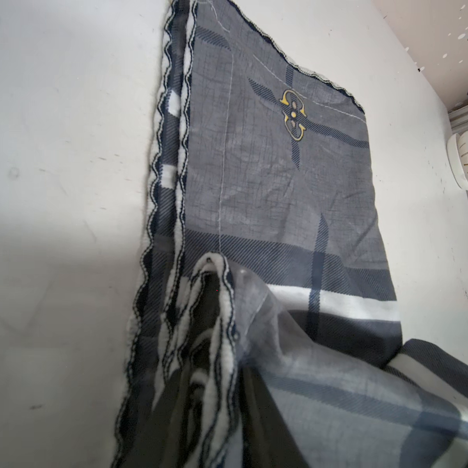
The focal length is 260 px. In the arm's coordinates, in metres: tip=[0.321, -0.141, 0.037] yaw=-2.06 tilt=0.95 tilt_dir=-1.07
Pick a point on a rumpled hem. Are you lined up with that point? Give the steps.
Rumpled hem: pixel (223, 324)
Spot straight below the gripper: (182, 366)
Error right in the image: about -0.012 m (measured in the arm's xy plane; from this camera angle, the point appears right of the landing spot)
Error up in the image: about 0.018 m
Image right, in the arm's axes = (cos(yaw), sin(yaw)) = (cos(-2.06), sin(-2.06)) = (-0.470, -0.883)
Image up, in the arm's axes = (-sin(yaw), cos(yaw)) = (0.883, -0.470)
Move = error right * image right + error up * image up = -0.012 * (-0.470, -0.883) + 0.018 * (0.883, -0.470) = (0.022, 0.002) m
Goal = tip + move = (0.321, -0.141) + (0.022, 0.002) = (0.343, -0.139) m
Distance to move = sqrt(0.022^2 + 0.002^2) = 0.022 m
Lined up (within 0.02 m)? 0.022 >= 0.02, so no
